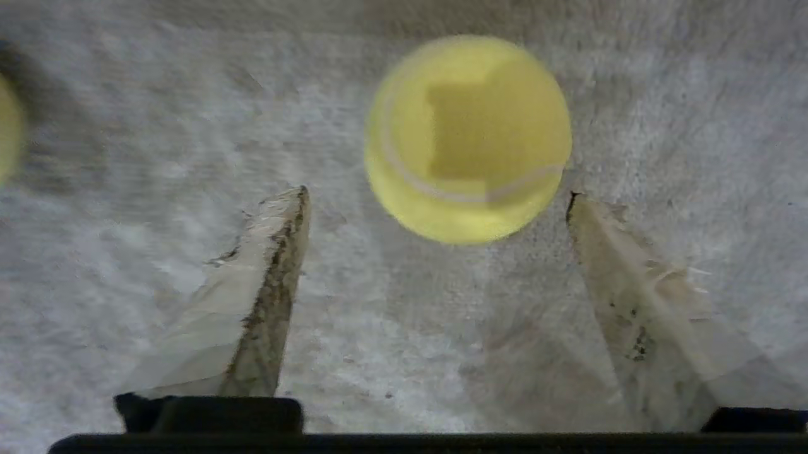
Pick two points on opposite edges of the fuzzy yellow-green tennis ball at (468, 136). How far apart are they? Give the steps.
Actual size ≈ 6.0 cm
Edge pixels: (468, 36), (468, 243)
Size in pixels = 243 - 36 = 207 px
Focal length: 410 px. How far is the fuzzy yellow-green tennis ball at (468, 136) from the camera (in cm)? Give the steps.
Depth = focal length * actual size / size in pixels = 410 * 6.0 / 207 = 11.9 cm
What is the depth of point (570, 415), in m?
0.28
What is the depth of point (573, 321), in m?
0.23
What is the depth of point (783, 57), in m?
0.15
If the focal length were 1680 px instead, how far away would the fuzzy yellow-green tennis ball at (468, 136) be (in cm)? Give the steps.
Depth = focal length * actual size / size in pixels = 1680 * 6.0 / 207 = 48.7 cm
